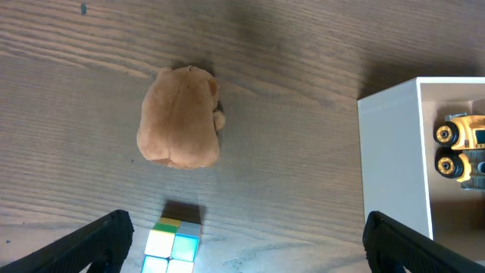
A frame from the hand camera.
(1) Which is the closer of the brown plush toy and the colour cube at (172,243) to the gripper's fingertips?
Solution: The brown plush toy
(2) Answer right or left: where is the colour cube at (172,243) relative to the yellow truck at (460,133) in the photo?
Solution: Left
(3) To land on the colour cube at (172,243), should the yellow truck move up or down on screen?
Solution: Down
